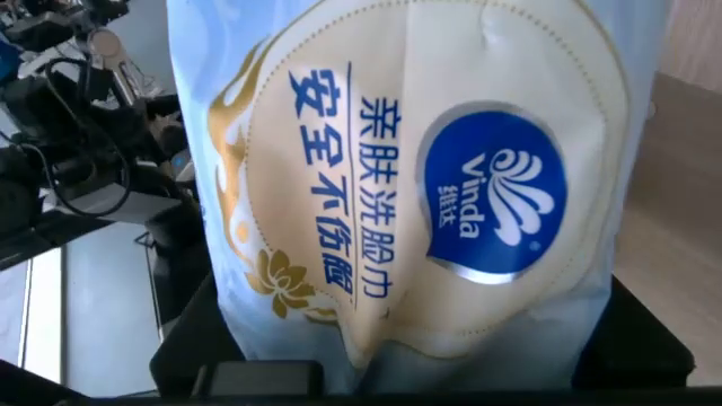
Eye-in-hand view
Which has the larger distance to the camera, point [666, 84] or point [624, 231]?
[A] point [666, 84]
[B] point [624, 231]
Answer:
[A]
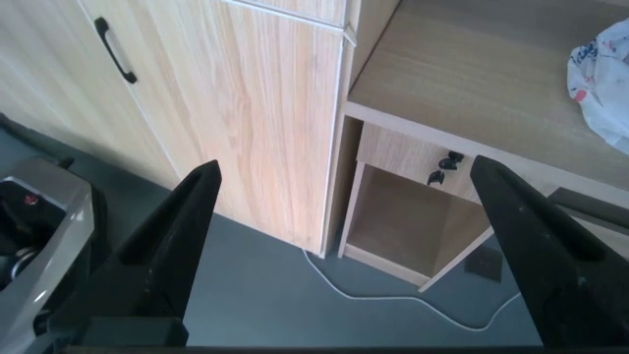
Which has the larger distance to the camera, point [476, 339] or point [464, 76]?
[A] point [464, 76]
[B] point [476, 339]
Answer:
[B]
